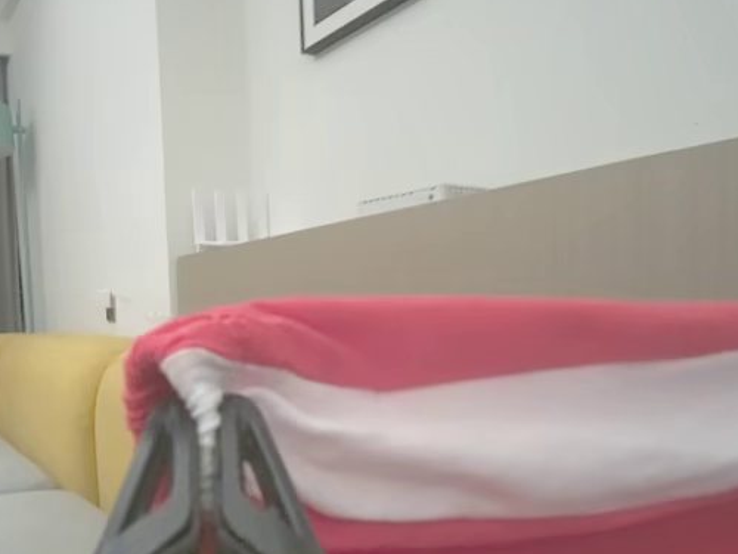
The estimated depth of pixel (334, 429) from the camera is 12 cm.
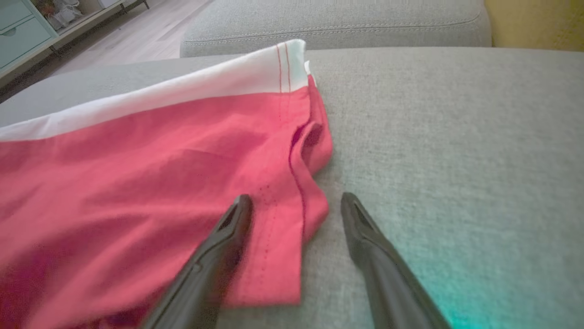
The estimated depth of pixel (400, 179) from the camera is 10 cm.
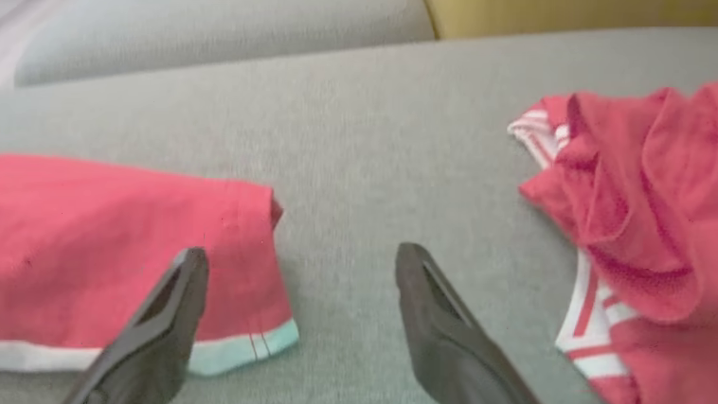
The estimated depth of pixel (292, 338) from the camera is 18 cm.
